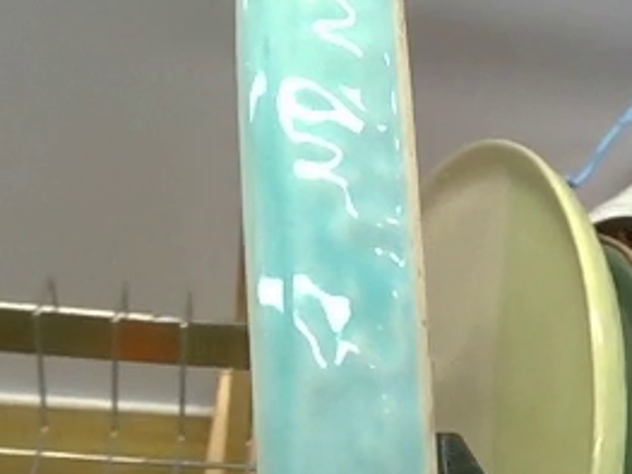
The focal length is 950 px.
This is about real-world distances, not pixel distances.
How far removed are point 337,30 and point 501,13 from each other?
58.7 centimetres

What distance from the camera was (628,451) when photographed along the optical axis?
235mm

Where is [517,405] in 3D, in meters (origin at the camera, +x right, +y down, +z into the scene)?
(0.060, 0.050, 0.272)

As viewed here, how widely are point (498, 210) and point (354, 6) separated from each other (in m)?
0.230

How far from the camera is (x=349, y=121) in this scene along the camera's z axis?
8.6 centimetres

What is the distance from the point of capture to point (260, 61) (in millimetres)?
88

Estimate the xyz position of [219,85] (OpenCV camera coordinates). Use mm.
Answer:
(-66, -105, 690)

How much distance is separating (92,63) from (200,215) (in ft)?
0.466

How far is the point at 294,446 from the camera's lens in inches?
3.11

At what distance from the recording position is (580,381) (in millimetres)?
240

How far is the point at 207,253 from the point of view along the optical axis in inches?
30.74

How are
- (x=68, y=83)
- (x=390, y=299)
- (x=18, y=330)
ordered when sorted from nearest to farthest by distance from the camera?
(x=390, y=299) → (x=18, y=330) → (x=68, y=83)

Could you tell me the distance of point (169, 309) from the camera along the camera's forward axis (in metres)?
0.816

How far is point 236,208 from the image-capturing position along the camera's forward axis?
754 millimetres

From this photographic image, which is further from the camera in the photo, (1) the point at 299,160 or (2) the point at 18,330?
(2) the point at 18,330

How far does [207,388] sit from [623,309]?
64.1cm

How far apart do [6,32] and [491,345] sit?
1.593 ft

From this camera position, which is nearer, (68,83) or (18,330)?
(18,330)

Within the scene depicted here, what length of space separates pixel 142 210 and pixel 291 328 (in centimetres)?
68.9

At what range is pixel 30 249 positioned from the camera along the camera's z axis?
778 millimetres

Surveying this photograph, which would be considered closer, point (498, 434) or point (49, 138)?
point (498, 434)

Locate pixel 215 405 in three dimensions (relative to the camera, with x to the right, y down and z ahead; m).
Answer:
(-0.085, 0.145, 0.813)

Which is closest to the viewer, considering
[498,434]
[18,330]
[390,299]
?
[390,299]
